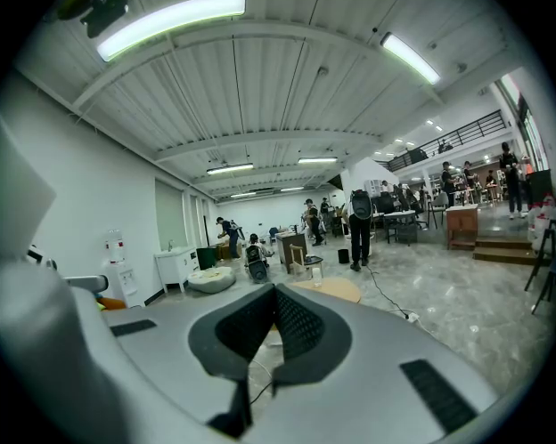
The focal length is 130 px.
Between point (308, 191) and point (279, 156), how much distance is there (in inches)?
80.39

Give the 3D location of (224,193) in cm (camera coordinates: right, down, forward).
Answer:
(-204.9, -108.0, 485.4)

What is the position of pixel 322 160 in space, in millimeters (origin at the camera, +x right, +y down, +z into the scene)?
(1240, -1719, 3481)

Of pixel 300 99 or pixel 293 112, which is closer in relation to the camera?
pixel 300 99

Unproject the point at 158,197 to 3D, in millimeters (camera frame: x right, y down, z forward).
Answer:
(-2889, -587, 2580)

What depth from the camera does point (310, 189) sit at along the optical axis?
5.160 meters

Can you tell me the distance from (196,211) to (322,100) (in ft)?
16.469

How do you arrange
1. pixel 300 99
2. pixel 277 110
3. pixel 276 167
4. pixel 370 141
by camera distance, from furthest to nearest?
pixel 276 167 → pixel 370 141 → pixel 277 110 → pixel 300 99

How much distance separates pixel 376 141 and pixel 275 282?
4.186 meters

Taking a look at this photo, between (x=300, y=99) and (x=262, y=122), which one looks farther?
(x=262, y=122)

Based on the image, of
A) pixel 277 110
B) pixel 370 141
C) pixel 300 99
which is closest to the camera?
pixel 300 99

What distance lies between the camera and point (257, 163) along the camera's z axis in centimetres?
385.4

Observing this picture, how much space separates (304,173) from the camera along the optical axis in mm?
4841

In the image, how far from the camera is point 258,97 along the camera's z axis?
5.036ft

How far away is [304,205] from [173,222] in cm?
439.0

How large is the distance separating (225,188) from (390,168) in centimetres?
685.7

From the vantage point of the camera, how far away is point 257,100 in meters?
1.581

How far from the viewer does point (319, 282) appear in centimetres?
113.9

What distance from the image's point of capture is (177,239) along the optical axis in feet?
10.857

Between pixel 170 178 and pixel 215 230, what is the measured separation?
8.513ft

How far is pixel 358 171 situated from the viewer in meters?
4.473

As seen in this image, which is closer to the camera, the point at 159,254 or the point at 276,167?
the point at 159,254

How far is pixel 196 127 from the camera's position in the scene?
1841 millimetres
